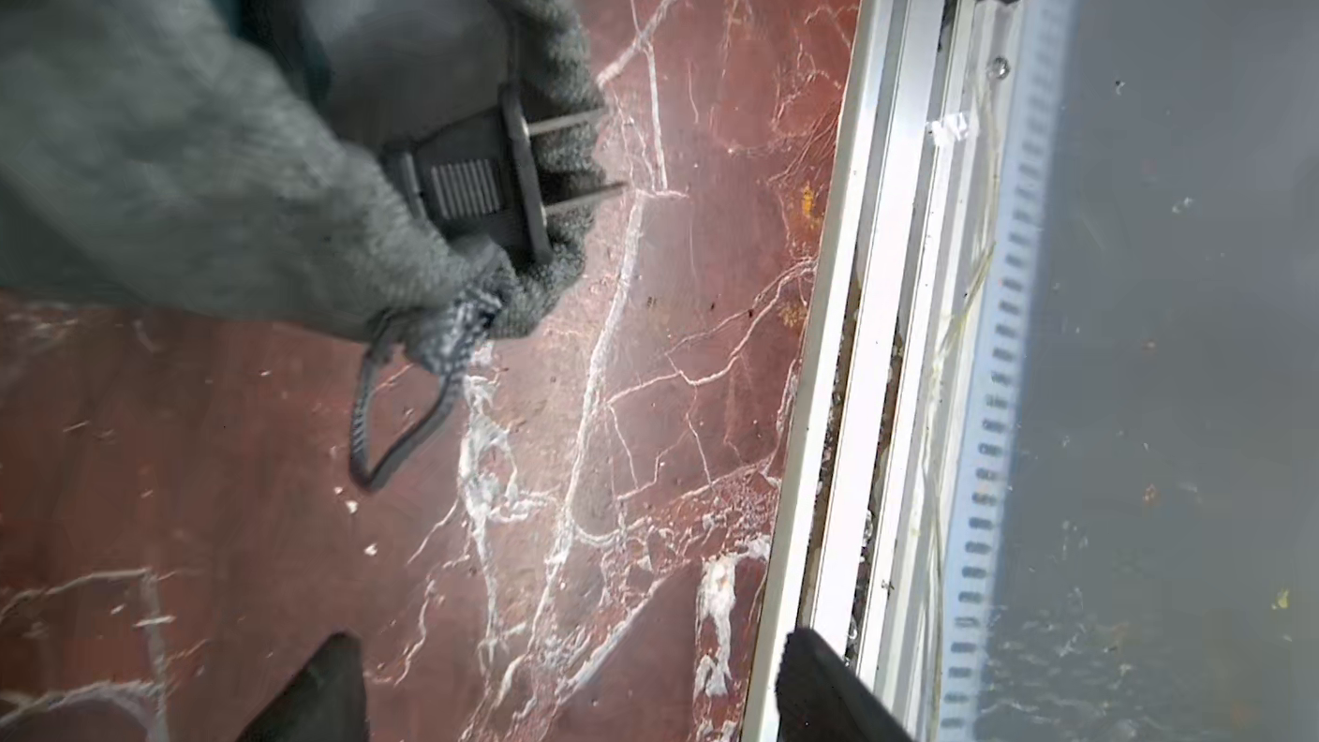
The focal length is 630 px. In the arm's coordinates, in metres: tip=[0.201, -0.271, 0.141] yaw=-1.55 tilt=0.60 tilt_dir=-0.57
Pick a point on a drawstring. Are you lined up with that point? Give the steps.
Drawstring: at (399, 422)
Going straight down, the gripper lands at: (438, 467)
Offset right in the image: about -0.013 m
Offset up in the image: about 0.015 m
Image right, in the arm's axes = (cos(yaw), sin(yaw)) = (cos(-1.55), sin(-1.55)) = (0.021, -1.000)
Image up, in the arm's axes = (-sin(yaw), cos(yaw)) = (1.000, 0.021)
Move = offset right * image right + offset up * image up = -0.013 * (0.021, -1.000) + 0.015 * (1.000, 0.021) = (0.015, 0.013) m
New position = tip + move = (0.201, -0.271) + (0.015, 0.013) = (0.216, -0.258) m
Length of the move = sqrt(0.015^2 + 0.013^2) = 0.01985 m
Lined up (within 0.02 m)? 0.01985 < 0.02, so yes
